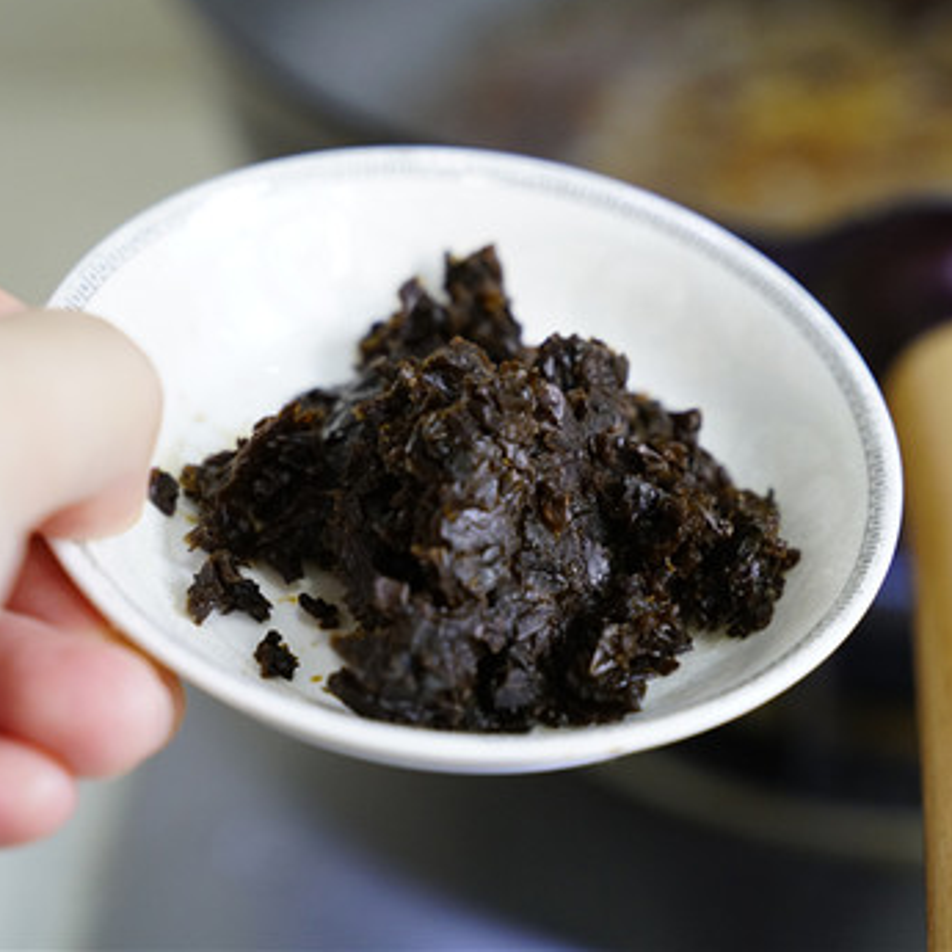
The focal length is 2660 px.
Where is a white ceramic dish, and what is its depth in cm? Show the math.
Pixel: (567, 263)
Edge pixels: (53, 304), (898, 478)
Size in the image = sqrt((898 - 53)^2 + (478 - 304)^2) = 863 px
True size: about 10.8 cm
Distance from the camera = focal length * true size / size in the image = 2660 * 10.8 / 863 = 33.3 cm
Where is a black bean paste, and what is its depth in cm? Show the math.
Pixel: (495, 520)
Edge pixels: (186, 470), (776, 597)
Size in the image = sqrt((776 - 186)^2 + (597 - 470)^2) = 604 px
True size: about 7.1 cm
Distance from the camera = focal length * true size / size in the image = 2660 * 7.1 / 604 = 31.3 cm
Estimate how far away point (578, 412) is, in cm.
31.8
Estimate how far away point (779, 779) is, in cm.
46.5
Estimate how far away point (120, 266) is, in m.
0.319
